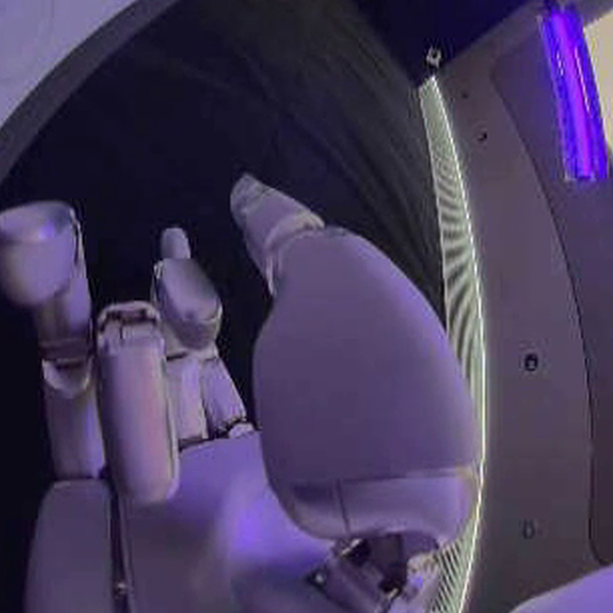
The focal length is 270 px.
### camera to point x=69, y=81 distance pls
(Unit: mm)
Its depth is about 163 millimeters.

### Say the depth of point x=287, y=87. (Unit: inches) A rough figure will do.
It's 37 inches away.

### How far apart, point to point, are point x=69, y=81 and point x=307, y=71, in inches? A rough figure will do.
I'd say 45 inches.

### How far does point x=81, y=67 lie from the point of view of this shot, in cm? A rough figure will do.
It's 17 centimeters away.

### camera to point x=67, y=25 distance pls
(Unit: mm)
Roughly 112 millimeters.

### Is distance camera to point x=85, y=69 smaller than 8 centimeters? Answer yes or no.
No

